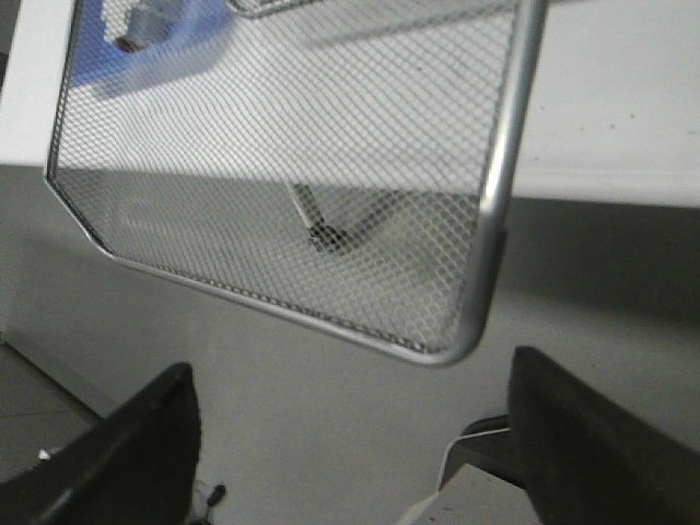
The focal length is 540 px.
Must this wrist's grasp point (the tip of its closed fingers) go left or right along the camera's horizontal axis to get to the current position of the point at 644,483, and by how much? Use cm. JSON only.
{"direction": "right", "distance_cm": 3.3}

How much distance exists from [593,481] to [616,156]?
0.586 feet

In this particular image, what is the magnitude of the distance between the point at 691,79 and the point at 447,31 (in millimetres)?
123

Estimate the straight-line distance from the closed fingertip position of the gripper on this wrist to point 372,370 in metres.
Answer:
1.15

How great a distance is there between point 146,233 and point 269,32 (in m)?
0.18

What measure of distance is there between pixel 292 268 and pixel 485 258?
0.337 ft

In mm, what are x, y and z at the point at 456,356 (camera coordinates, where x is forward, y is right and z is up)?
(146, 30, -29)

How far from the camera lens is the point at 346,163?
32.4cm

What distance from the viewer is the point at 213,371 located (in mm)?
1623

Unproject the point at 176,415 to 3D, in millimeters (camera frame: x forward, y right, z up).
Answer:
(98, -31, -30)

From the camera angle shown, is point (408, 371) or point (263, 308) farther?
point (408, 371)

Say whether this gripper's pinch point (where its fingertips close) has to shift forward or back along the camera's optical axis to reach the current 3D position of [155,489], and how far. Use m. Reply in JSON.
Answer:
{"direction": "back", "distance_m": 0.026}

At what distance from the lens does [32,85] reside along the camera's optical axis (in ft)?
2.24

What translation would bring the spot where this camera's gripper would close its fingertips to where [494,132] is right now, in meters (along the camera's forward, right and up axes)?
(0.016, 0.033, 0.061)

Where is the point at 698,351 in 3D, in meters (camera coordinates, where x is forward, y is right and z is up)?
(0.818, 0.530, -0.153)

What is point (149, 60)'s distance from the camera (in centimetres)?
46.1

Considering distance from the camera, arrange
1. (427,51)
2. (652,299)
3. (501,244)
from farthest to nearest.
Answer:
(652,299) → (427,51) → (501,244)

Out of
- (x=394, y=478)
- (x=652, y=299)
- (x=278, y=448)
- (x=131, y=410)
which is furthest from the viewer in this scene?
(x=278, y=448)

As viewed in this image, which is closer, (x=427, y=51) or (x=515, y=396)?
(x=515, y=396)

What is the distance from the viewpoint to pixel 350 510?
1.23m

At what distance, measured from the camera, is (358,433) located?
124.4 cm

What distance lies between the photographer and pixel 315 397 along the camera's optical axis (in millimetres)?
1342

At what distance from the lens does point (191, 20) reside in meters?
0.42

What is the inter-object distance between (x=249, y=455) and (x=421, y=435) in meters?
0.56

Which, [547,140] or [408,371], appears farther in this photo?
[408,371]

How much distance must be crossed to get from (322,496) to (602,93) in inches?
49.40

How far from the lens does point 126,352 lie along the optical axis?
191.9cm
